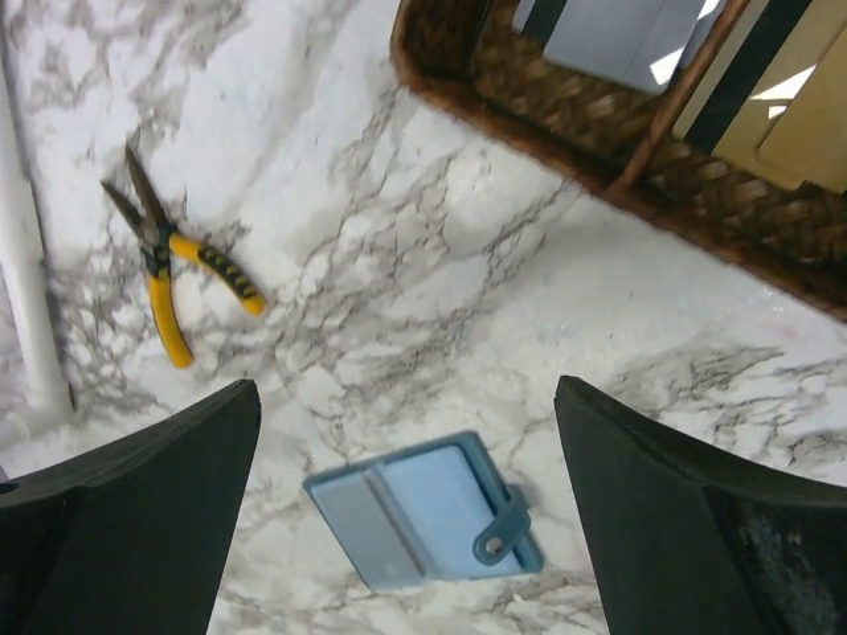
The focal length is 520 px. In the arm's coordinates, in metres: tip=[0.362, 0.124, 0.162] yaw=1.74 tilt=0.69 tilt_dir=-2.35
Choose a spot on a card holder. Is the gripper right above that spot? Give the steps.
Card holder: pixel (418, 515)
Going straight down, the gripper lands at: (535, 275)
Error right in the image ≈ -0.069 m
Error up in the image ≈ -0.173 m
Image right, in the arm's axes = (cos(yaw), sin(yaw)) = (cos(1.74), sin(1.74)) = (-0.168, 0.986)
Image up, in the arm's axes = (-sin(yaw), cos(yaw)) = (-0.986, -0.168)
Move = error right * image right + error up * image up = -0.069 * (-0.168, 0.986) + (-0.173) * (-0.986, -0.168) = (0.182, -0.039) m
New position = tip + move = (0.362, 0.124) + (0.182, -0.039) = (0.544, 0.085) m
Length of the move = sqrt(0.182^2 + (-0.039)^2) = 0.186 m
Lined up (within 0.02 m)? 0.186 >= 0.02, so no
